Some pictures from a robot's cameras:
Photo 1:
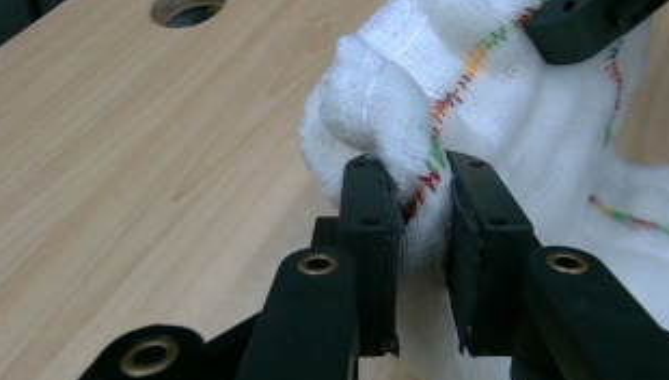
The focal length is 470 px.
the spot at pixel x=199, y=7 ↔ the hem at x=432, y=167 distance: 0.296 m
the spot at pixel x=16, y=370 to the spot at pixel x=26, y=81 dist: 0.179 m
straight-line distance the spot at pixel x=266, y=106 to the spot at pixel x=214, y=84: 0.037 m
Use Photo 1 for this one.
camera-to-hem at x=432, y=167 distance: 0.087 m
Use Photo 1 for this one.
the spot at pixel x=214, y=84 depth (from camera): 0.270 m
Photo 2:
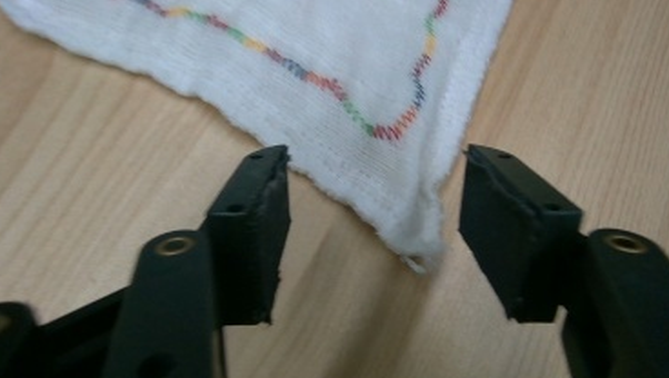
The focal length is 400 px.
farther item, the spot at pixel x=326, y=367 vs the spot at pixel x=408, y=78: The spot at pixel x=408, y=78
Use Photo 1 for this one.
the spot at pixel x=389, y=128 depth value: 0.087 m
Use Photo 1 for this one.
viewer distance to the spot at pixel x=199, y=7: 0.334 m
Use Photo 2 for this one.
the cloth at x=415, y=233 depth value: 0.127 m
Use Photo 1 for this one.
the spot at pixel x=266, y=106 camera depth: 0.255 m
